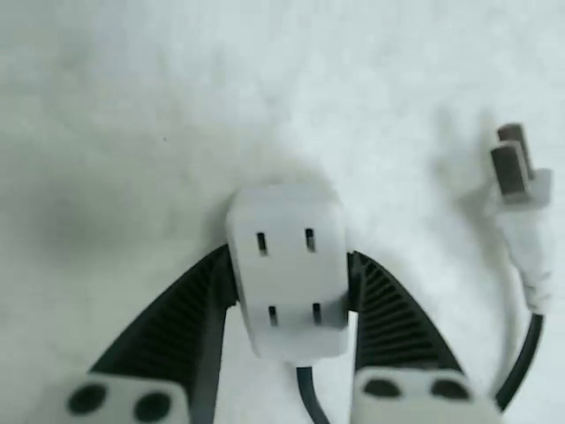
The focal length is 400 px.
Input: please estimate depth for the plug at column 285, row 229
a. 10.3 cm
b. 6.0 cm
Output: a
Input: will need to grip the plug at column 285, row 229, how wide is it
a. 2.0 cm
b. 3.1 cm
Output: b
